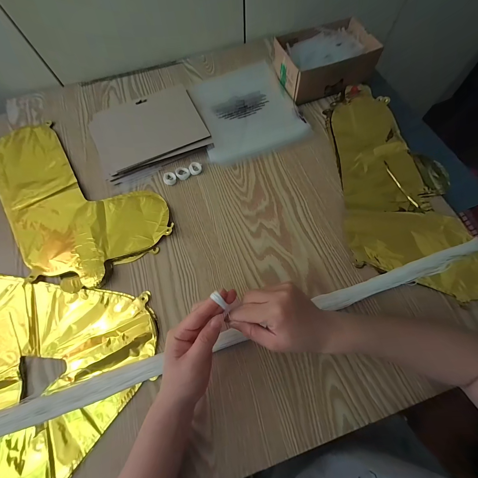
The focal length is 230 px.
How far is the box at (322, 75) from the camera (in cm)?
47.2
